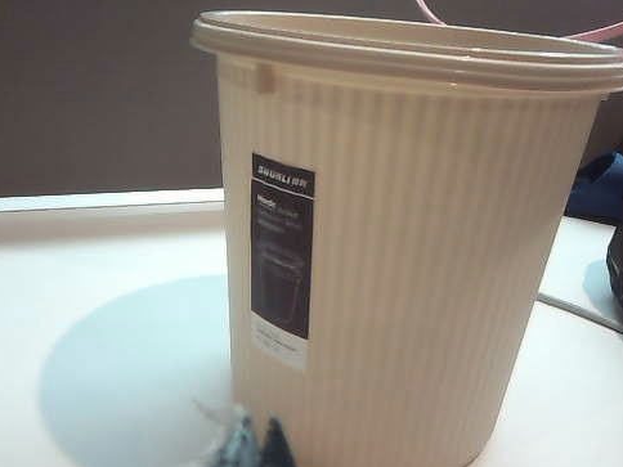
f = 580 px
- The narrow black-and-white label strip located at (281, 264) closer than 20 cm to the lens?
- nope
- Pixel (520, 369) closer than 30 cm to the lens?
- nope
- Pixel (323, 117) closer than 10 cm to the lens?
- nope
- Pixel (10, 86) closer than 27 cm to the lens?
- nope
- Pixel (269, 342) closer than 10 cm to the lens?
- nope
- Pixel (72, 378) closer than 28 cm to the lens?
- nope
